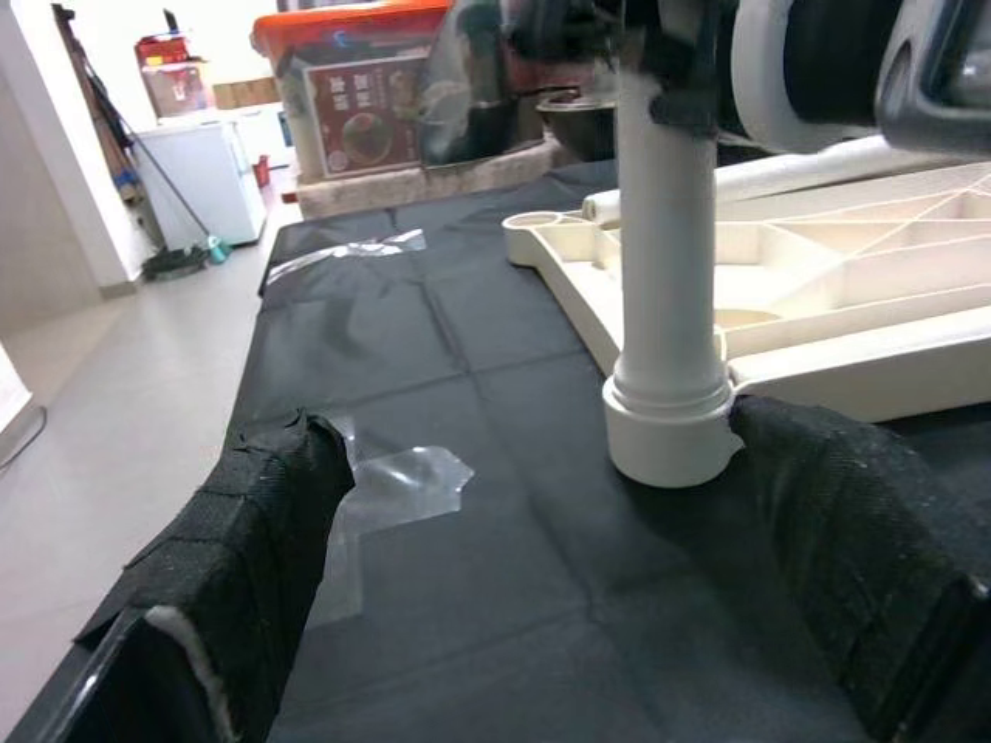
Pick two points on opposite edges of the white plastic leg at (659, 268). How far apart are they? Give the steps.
Actual size ≈ 15.9 cm
Edges: (643, 76), (678, 486)
Size in pixels = √((678 − 643)² + (486 − 76)²) = 411 px
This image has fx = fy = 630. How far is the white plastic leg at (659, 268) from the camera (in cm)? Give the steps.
Distance = focal length × actual size / size in pixels = 630 × 15.9 / 411 = 24.4 cm
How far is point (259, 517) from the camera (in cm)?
7.3
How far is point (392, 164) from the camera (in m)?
1.190
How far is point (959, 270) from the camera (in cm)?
35.0
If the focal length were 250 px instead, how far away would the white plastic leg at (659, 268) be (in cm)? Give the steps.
Distance = focal length × actual size / size in pixels = 250 × 15.9 / 411 = 9.7 cm
